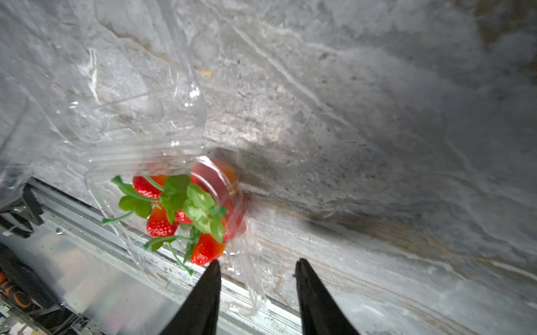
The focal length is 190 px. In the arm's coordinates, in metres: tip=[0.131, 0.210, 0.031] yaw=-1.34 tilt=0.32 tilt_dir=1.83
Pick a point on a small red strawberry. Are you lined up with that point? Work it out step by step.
Small red strawberry: pixel (144, 187)
Going straight down, the gripper lands at: (277, 229)
Gap right in the picture ≈ -0.081 m
Gap up in the picture ≈ 0.023 m
Picture right, in the arm's axes = (cos(yaw), sin(yaw)) = (cos(-1.34), sin(-1.34)) = (0.229, -0.973)
Picture up, in the arm's axes = (-sin(yaw), cos(yaw)) = (0.973, 0.229)
Move = gap right × picture right + gap up × picture up = -0.081 × (0.229, -0.973) + 0.023 × (0.973, 0.229) = (0.004, 0.084) m
New position = tip + move = (0.131, 0.210) + (0.004, 0.084) = (0.135, 0.294) m
Length of the move = √(0.004² + 0.084²) = 0.084 m
Lined up (within 0.02 m)? 0.084 ≥ 0.02, so no
